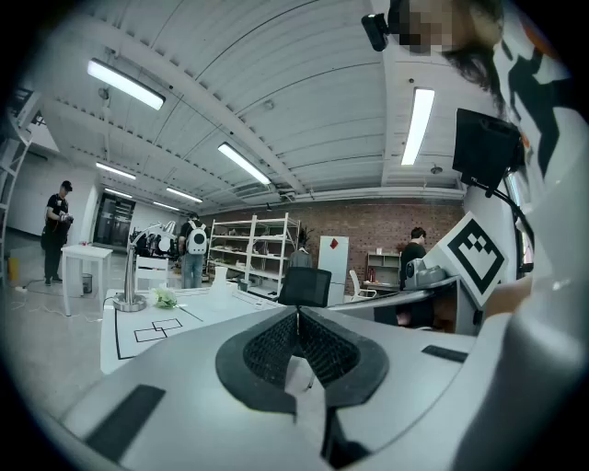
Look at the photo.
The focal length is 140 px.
<question>Looking at this photo, what's the depth of the spot at (214,258)?</question>
<answer>Roughly 4.51 meters</answer>
<question>Please compute the straight-line distance between the spot at (214,258) and the spot at (381,213).</question>
<answer>Roughly 5.22 meters</answer>
<question>Does the spot at (192,304) appear closer to the camera than the spot at (174,276) in this picture?</question>
<answer>Yep</answer>
<question>Using depth, how far is the spot at (174,276) from the spot at (222,156)?</question>
<answer>Roughly 2.64 meters</answer>
<question>Which would the camera see as farther away: the spot at (319,232) or the spot at (320,160)?</question>
<answer>The spot at (319,232)</answer>
<question>the depth at the spot at (381,213)?</question>
<answer>Roughly 2.69 meters</answer>
<question>Tell me the distance between the camera and the spot at (222,156).</question>
<answer>Roughly 2.46 meters</answer>
